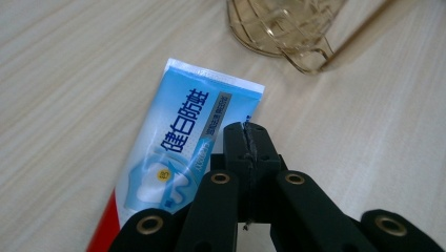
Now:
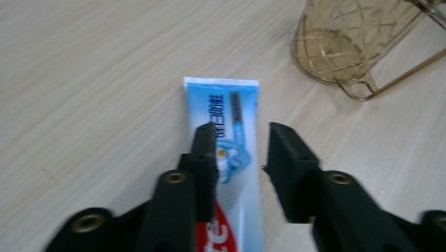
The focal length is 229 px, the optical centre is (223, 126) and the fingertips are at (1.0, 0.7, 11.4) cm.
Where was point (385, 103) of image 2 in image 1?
[348, 75]
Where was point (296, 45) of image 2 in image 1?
[228, 11]
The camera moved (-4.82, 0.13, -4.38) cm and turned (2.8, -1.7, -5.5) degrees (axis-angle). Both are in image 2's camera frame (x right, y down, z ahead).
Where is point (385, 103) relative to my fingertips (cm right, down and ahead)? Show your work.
Match in image 1: (348, 75)
Lens distortion: small
With the camera's turn undone = (348, 75) rotated by (-2.8, 1.7, 5.5) degrees = (360, 98)
Parallax in x = 360 - 385 = -25 px
Pixels from centre = 360 - 223 = 137 px
Depth = (focal length × move right - pixels from centre × move ahead) / parallax = (229 × (-4.82) - 137 × (-4.38)) / (-25) = (-1103.78 - (-600.06)) / (-25) = -503.72 / (-25) = 20.1 cm
Right of the camera ≈ 14.4 cm
Down from the camera ≈ -2.0 cm
From the fingertips = (right, down, depth) - fingertips = (14.4, -2.0, 20.1) - (1.0, 0.7, 11.4) = (13.4, -2.7, 8.7) cm
Between the fingers? no
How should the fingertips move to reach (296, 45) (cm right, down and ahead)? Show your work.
Match in image 1: (228, 11)
Lens distortion: small
With the camera's turn undone = (228, 11) rotated by (-2.8, 1.7, 5.5) degrees = (245, 26)
Parallax in x = 245 - 296 = -51 px
Pixels from centre = 245 - 223 = 22 px
Depth = (focal length × move right - pixels from centre × move ahead) / parallax = (229 × (-4.82) - 22 × (-4.38)) / (-51) = (-1103.78 - (-96.36)) / (-51) = -1007.42 / (-51) = 19.8 cm
Right of the camera = (x - centre x) × depth / focal length = (296 - 223) × 19.8 / 229 = 6.3 cm
Down from the camera = (y - centre y) × depth / focal length = (45 - 126) × 19.8 / 229 = -7.0 cm
From the fingertips = (right, down, depth) - fingertips = (6.3, -7.0, 19.8) - (1.0, 0.7, 11.4) = (5.3, -7.7, 8.4) cm
Between the fingers? no
